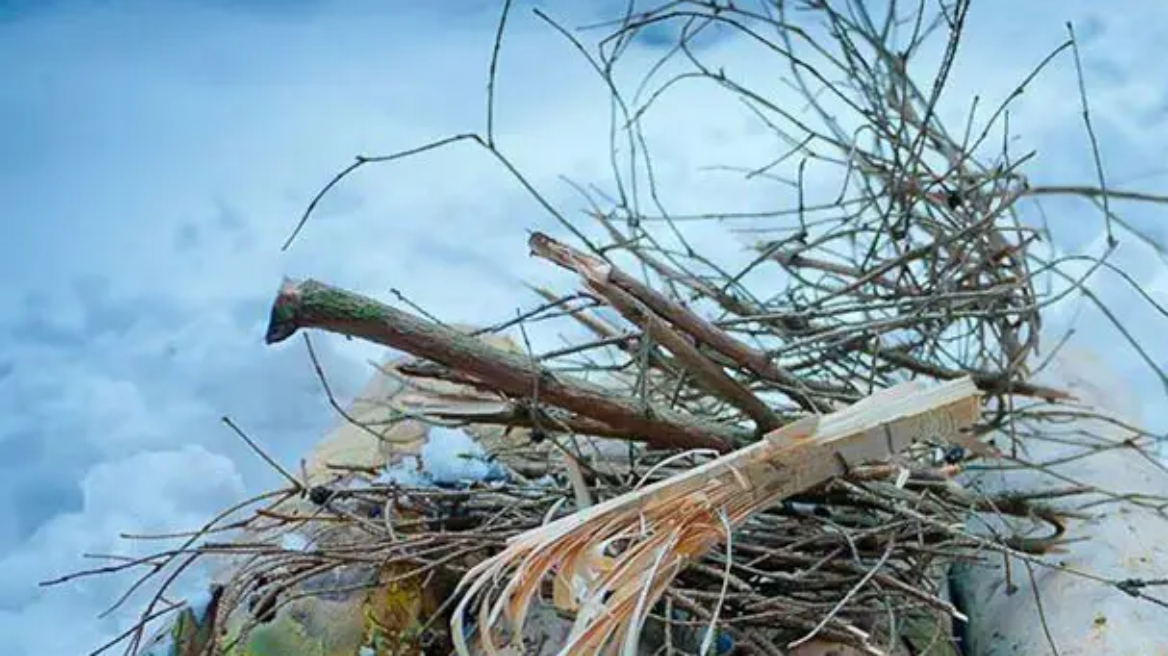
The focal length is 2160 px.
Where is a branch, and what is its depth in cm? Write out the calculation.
Pixel: (482, 366)
Opposite edges: (278, 293), (736, 447)
Size in pixels = √((736 − 278)² + (447 − 293)²) = 483 px
Physical size ≈ 21.2 cm
Depth = focal length × physical size ÷ size in pixels = 2160 × 21.2 ÷ 483 = 94.8 cm
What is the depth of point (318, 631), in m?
0.974
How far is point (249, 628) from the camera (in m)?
0.948
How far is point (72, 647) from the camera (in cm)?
117.8
